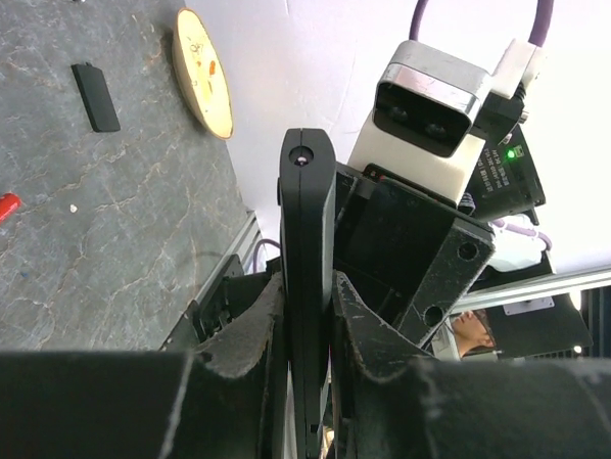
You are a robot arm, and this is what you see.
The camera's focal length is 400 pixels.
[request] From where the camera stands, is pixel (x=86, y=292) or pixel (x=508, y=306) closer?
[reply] pixel (x=86, y=292)
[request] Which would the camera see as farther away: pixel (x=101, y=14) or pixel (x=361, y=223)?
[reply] pixel (x=101, y=14)
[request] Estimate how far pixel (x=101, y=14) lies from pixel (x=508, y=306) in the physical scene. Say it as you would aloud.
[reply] one hundred one centimetres
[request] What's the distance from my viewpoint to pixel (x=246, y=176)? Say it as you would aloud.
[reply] eighty centimetres
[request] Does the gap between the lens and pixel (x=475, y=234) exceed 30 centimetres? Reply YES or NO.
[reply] NO
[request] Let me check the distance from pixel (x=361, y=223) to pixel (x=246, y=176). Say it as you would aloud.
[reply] sixty-two centimetres
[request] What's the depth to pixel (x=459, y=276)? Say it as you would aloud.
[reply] eighteen centimetres
